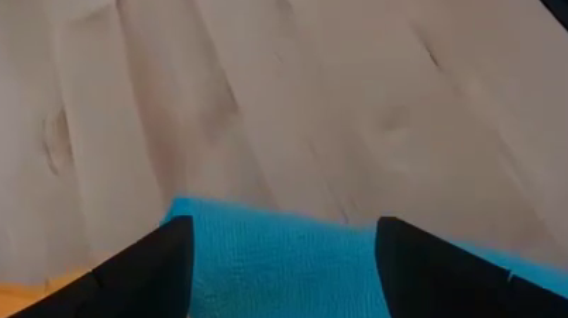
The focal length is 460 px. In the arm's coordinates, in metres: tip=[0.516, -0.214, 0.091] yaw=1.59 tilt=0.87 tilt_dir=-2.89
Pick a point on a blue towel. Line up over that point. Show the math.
Blue towel: at (291, 314)
Where the gripper would land: (326, 293)
Offset right in the picture ~ -0.014 m
Offset up in the picture ~ -0.006 m
Picture right, in the arm's axes = (cos(yaw), sin(yaw)) = (cos(1.59), sin(1.59)) = (-0.019, 1.000)
Picture up, in the arm's axes = (-sin(yaw), cos(yaw)) = (-1.000, -0.019)
Move = offset right * picture right + offset up * picture up = -0.014 * (-0.019, 1.000) + (-0.006) * (-1.000, -0.019) = (0.006, -0.014) m
New position = tip + move = (0.516, -0.214) + (0.006, -0.014) = (0.522, -0.228) m
Distance to move = sqrt(0.006**2 + (-0.014)**2) = 0.015 m
Already lined up (within 0.02 m)? 0.015 < 0.02, so yes
